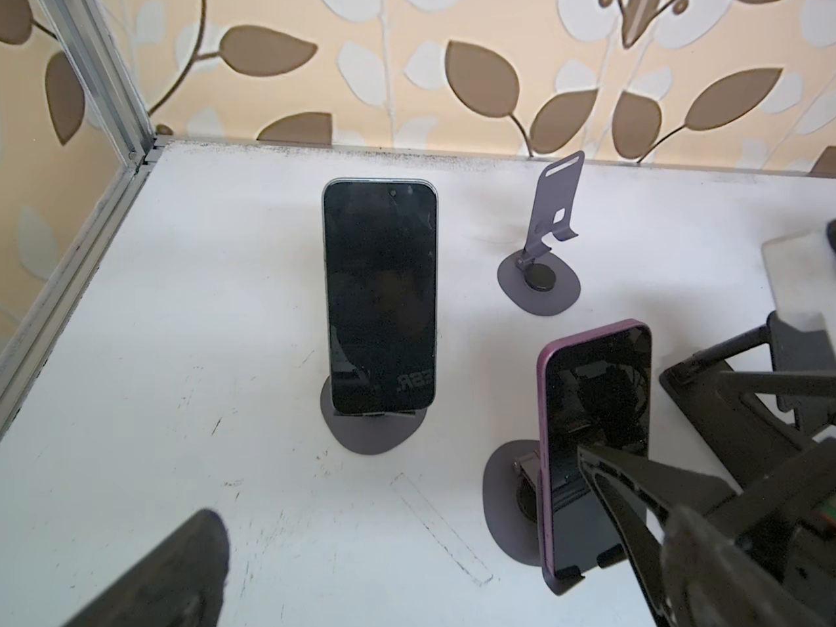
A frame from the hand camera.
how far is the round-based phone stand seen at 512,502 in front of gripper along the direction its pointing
approx. 16.0 cm
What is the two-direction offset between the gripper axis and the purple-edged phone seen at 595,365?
8.2 cm right / 5.5 cm down
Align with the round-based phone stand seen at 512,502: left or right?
right
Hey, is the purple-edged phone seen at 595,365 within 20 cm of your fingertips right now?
yes
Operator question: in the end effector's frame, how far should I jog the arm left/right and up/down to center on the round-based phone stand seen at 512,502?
5.0 cm right / 19.2 cm down
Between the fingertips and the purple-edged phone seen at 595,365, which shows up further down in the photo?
the fingertips
